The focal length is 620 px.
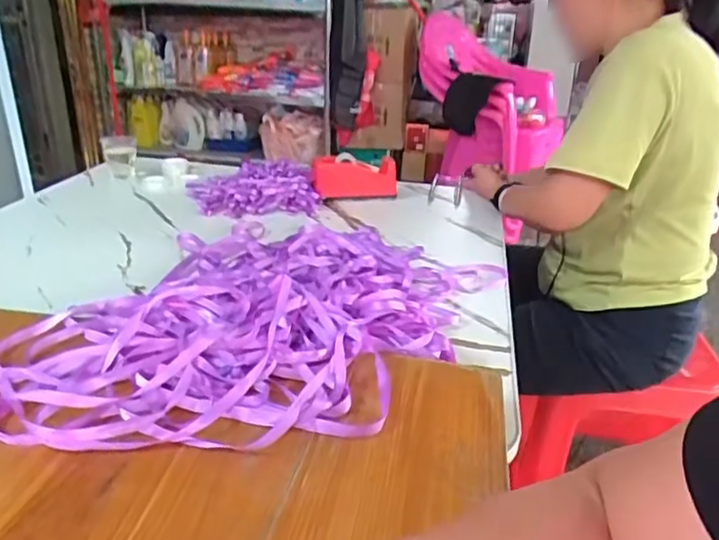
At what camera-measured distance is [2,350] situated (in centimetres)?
55.0

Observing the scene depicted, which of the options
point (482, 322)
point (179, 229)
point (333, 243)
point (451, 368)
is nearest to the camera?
point (451, 368)

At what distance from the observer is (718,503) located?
253mm

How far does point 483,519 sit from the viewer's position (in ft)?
0.994

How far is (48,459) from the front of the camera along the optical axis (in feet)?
1.409

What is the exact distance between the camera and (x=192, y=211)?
3.367 ft

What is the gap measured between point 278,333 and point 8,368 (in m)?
0.221

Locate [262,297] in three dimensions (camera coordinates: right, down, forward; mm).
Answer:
(-94, 26, 600)

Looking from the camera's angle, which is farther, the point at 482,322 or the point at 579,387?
the point at 579,387

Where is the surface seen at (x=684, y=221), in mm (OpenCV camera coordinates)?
(488, -72, 931)

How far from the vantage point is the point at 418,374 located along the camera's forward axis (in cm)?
53.7

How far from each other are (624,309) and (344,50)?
2095 millimetres

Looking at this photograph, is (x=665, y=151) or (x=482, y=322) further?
(x=665, y=151)

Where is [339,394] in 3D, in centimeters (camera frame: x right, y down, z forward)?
(-1.6, 9.9, 49.4)

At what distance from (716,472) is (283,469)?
10.58 inches

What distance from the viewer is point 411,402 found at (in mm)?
499

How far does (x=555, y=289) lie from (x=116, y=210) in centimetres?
76.5

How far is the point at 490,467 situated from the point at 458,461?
24mm

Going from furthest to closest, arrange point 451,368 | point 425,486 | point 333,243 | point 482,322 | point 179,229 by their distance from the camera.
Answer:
point 179,229
point 333,243
point 482,322
point 451,368
point 425,486

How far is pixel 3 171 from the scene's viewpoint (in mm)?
1986

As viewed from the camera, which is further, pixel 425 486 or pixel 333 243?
pixel 333 243

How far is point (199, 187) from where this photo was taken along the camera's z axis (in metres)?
1.135

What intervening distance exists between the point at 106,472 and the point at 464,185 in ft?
3.032
